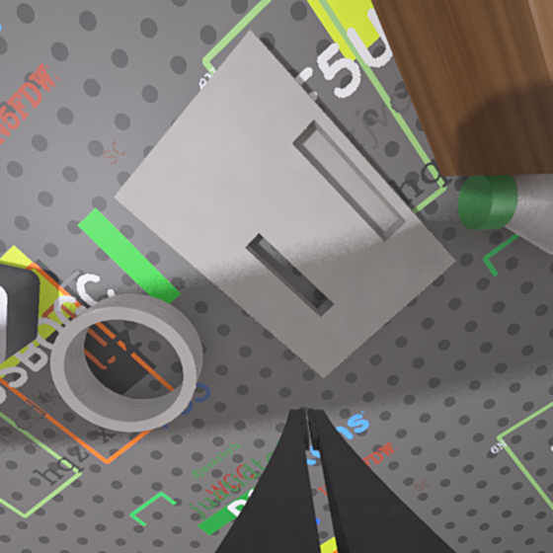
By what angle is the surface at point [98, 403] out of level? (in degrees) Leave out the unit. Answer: 90
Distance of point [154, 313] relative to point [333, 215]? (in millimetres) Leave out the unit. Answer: 126
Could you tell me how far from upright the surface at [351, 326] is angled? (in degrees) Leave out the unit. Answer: 90
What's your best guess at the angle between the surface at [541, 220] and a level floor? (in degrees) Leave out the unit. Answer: 43
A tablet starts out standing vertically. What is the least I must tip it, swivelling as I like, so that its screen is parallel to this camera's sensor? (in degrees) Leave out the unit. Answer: 73
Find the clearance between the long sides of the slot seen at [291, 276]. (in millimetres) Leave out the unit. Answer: 13
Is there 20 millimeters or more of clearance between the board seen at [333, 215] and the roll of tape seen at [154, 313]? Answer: yes
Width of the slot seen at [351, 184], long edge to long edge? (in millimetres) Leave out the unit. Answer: 18
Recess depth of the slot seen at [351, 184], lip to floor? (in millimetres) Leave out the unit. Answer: 13
